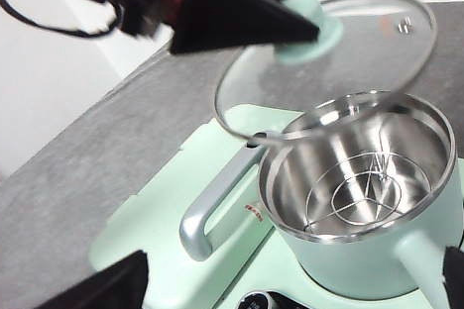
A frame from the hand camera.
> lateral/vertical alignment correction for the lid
right: 5.6 cm and up: 3.1 cm
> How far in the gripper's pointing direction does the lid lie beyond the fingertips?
22.6 cm
